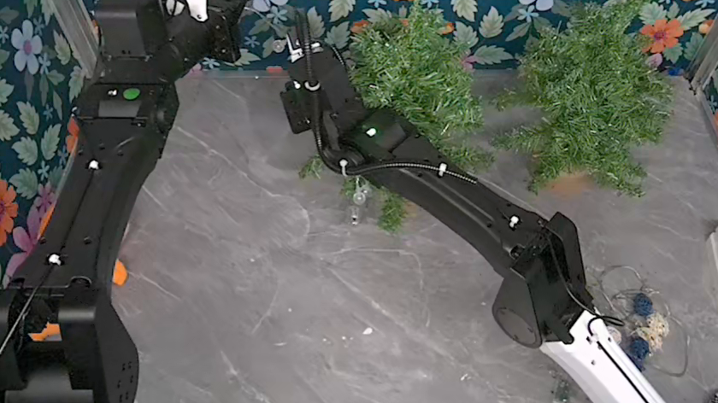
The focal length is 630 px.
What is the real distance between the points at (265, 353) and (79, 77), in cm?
67.1
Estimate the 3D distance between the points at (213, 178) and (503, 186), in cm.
49.5
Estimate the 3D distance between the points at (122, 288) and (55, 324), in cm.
54.0
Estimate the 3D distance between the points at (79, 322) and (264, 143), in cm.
69.4
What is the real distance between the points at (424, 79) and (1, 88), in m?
0.657
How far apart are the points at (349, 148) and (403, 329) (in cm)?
33.9
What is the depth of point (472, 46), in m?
1.216
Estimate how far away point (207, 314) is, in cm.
93.0
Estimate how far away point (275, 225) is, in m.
1.021
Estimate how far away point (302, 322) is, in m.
0.915
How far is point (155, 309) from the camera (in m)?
0.928
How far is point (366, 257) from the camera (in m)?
0.987
